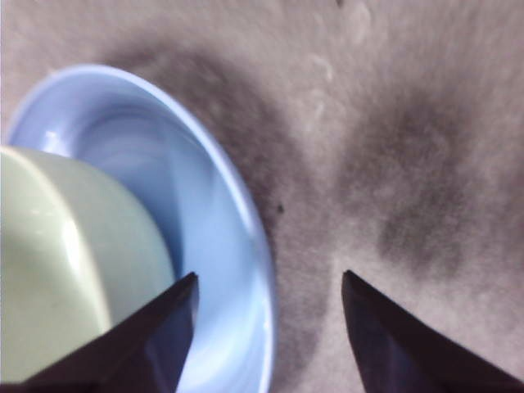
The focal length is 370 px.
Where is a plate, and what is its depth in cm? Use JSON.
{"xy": [205, 213], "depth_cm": 16.5}
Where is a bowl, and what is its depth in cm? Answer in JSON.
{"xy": [57, 271], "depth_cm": 20.3}
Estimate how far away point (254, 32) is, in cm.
14.5
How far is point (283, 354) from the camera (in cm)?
15.9
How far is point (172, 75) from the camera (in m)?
0.168
